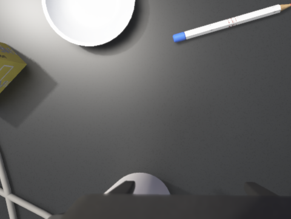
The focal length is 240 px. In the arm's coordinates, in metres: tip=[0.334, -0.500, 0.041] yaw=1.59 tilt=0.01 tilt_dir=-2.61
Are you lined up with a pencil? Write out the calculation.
Pencil: at (230, 22)
Where the gripper would land: (183, 147)
Offset right in the picture ≈ 0.041 m
Offset up in the picture ≈ 0.118 m
Picture right, in the arm's axes = (cos(yaw), sin(yaw)) = (cos(1.59), sin(1.59)) = (-0.019, 1.000)
Picture up, in the arm's axes = (-sin(yaw), cos(yaw)) = (-1.000, -0.019)
Move = offset right * picture right + offset up * picture up = 0.041 * (-0.019, 1.000) + 0.118 * (-1.000, -0.019) = (-0.119, 0.039) m
New position = tip + move = (0.334, -0.500) + (-0.119, 0.039) = (0.215, -0.461) m
Distance to move = sqrt((-0.119)^2 + 0.039^2) = 0.125 m
Lined up (within 0.02 m)? 0.125 >= 0.02, so no
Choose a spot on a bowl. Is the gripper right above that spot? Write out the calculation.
Bowl: at (88, 19)
Where the gripper would land: (183, 147)
Offset right in the picture ≈ -0.091 m
Offset up in the picture ≈ 0.123 m
Picture right, in the arm's axes = (cos(yaw), sin(yaw)) = (cos(1.59), sin(1.59)) = (-0.019, 1.000)
Picture up, in the arm's axes = (-sin(yaw), cos(yaw)) = (-1.000, -0.019)
Move = offset right * picture right + offset up * picture up = -0.091 * (-0.019, 1.000) + 0.123 * (-1.000, -0.019) = (-0.121, -0.093) m
New position = tip + move = (0.334, -0.500) + (-0.121, -0.093) = (0.213, -0.593) m
Distance to move = sqrt((-0.121)^2 + (-0.093)^2) = 0.153 m
Lined up (within 0.02 m)? 0.153 >= 0.02, so no
